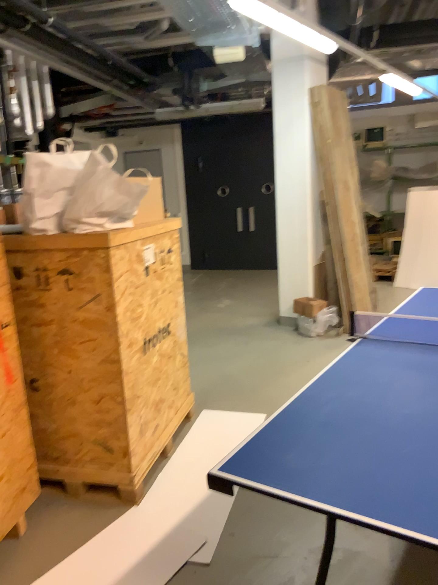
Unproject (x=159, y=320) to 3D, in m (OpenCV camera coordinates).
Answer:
(-0.35, 0.20, 2.90)

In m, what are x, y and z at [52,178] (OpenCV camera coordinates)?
(-0.76, -0.50, 2.24)

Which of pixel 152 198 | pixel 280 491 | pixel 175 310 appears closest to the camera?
pixel 280 491

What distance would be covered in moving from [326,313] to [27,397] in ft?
10.5

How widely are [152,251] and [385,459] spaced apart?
181 centimetres

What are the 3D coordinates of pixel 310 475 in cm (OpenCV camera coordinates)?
(26, 52, 134)

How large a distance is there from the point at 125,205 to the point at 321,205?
123 inches

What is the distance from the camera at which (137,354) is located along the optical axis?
2574mm

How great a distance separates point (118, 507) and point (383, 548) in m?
1.26

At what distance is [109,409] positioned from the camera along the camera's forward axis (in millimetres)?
2389

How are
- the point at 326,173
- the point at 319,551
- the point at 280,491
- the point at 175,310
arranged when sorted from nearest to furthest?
the point at 280,491
the point at 319,551
the point at 175,310
the point at 326,173

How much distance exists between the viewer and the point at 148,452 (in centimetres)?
276

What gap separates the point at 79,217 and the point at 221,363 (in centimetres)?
251

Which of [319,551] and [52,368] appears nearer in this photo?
[319,551]

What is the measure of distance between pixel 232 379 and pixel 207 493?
5.20ft

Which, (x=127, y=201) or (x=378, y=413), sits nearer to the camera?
(x=378, y=413)

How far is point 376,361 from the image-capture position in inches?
85.4

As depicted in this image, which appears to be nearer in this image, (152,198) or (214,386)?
(152,198)

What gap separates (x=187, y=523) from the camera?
7.51 feet

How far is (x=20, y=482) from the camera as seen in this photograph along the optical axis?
2.35 metres

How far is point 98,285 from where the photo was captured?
229 centimetres

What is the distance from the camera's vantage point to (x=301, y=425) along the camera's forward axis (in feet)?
5.38

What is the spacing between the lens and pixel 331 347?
4.57 m
